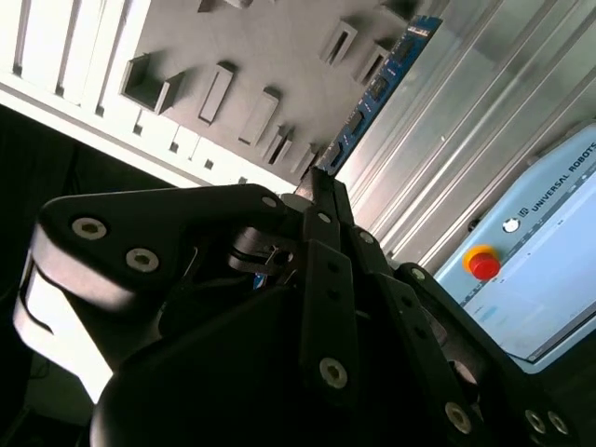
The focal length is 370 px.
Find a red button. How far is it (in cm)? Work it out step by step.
Location: (485, 265)
Opposite edges: (471, 272), (497, 259)
Apparent size = sqrt((497 - 471)^2 + (272 - 259)^2) = 29 px
Real size: about 2.9 cm
Distance = focal length * real size / apparent size = 370 * 2.9 / 29 = 37.0 cm
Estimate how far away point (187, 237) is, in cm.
9.0
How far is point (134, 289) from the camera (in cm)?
6.8
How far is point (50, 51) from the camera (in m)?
0.342
